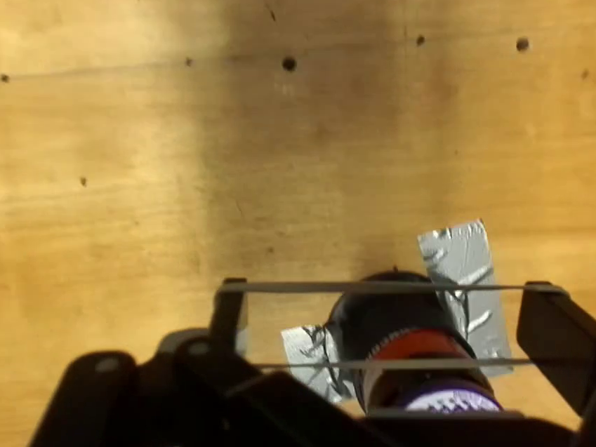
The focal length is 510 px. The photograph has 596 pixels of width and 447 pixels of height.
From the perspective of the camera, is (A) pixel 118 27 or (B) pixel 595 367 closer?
(B) pixel 595 367

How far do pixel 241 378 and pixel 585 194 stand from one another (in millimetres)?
357

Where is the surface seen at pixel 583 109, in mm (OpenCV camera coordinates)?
(200, -80, 366)

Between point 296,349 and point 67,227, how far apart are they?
0.638 ft

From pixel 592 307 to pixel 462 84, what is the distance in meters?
0.197

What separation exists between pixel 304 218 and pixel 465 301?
0.137 metres

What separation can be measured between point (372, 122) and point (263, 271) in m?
0.134

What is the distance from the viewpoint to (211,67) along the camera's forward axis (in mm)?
355

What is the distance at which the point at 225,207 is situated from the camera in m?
0.374

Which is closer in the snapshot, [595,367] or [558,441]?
[558,441]

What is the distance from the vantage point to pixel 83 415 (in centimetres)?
9.1

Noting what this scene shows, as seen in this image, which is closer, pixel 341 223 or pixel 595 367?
pixel 595 367

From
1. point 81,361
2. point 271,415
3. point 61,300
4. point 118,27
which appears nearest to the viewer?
point 271,415

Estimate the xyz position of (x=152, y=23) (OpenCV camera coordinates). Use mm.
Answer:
(-99, -136, 348)

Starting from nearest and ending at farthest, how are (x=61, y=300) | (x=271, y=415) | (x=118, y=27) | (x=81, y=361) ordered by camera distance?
(x=271, y=415), (x=81, y=361), (x=118, y=27), (x=61, y=300)

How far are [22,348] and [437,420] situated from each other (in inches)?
15.17

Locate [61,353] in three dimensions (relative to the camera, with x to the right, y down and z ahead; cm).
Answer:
(-18.2, 10.0, 39.4)

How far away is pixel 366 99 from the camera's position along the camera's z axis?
1.185 feet

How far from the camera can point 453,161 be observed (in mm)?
371

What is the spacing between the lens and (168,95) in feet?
1.175

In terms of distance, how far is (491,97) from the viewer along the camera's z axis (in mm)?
363

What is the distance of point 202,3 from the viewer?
34.7 cm

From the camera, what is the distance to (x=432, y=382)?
0.844 feet
